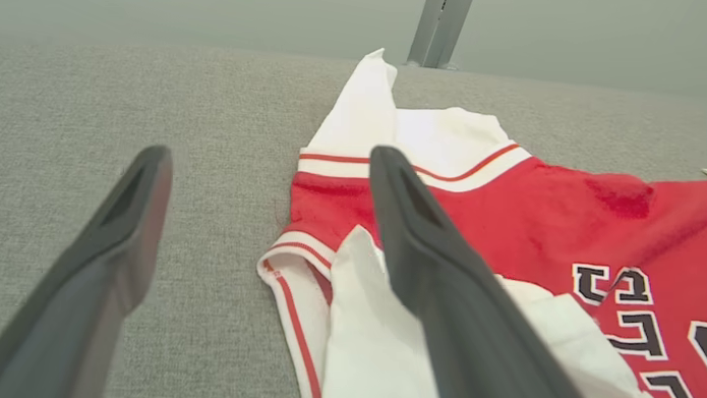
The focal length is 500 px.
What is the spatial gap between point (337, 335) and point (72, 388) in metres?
0.17

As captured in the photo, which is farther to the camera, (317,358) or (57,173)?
(57,173)

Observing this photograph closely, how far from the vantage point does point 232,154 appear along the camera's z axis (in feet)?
1.00

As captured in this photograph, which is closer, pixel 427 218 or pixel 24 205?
pixel 427 218

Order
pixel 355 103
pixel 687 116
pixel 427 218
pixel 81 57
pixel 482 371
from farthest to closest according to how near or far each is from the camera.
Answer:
pixel 687 116, pixel 81 57, pixel 355 103, pixel 427 218, pixel 482 371

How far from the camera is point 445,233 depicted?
0.288ft

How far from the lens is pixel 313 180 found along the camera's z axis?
0.29 meters

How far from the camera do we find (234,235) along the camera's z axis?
25.6 cm

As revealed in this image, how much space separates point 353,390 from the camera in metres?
0.20

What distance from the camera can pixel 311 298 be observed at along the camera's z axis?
0.24 metres

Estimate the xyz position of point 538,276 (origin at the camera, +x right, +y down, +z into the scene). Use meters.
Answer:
(0.089, 0.036, 0.271)

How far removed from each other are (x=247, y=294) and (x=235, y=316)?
0.01 meters

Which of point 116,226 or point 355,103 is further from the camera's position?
point 355,103

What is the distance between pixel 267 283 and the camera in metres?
0.24

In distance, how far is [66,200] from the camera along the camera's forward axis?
243mm

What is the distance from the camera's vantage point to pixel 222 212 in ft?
0.87

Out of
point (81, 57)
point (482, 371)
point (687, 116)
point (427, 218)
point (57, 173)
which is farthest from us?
point (687, 116)

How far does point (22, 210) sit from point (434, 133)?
0.26 meters

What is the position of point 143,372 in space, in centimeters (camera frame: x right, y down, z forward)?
(-8.2, 6.9, 19.4)

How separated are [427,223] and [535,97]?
44.6 cm

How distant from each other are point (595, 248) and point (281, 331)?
17.6cm

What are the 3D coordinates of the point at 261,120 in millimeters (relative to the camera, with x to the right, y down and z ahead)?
(-63, -55, 343)

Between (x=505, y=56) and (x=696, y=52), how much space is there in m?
0.34
